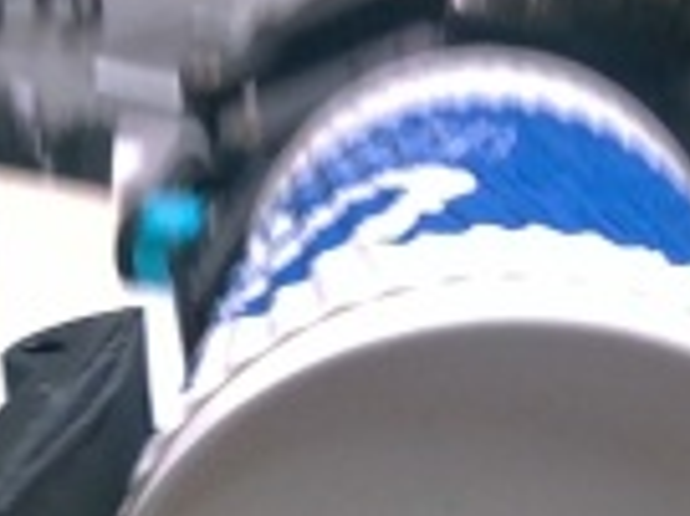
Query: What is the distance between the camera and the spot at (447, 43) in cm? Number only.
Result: 20.5
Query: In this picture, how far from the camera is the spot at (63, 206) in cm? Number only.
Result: 57.4
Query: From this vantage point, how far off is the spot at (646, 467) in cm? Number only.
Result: 7.0
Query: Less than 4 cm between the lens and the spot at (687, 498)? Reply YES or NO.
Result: NO
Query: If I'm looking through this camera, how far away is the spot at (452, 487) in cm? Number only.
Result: 7.1
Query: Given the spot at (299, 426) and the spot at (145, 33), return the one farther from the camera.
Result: spot at (145, 33)
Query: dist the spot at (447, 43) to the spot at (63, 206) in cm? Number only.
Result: 40.3
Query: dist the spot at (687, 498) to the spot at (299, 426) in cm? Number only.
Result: 2.6
